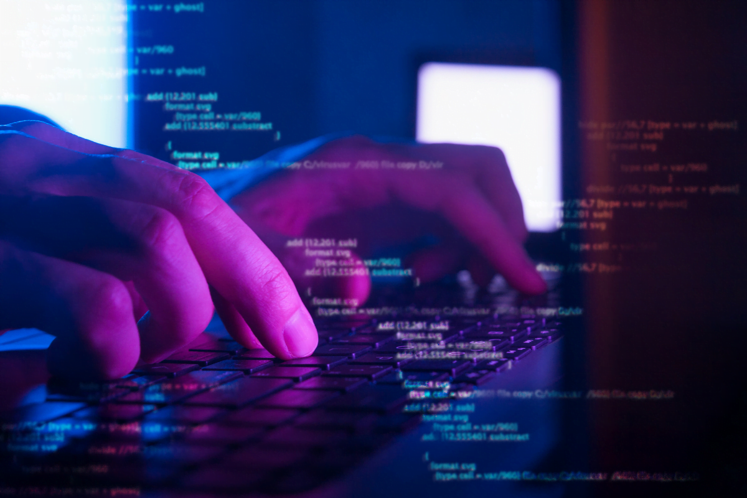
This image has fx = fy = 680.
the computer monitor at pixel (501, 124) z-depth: 1093mm
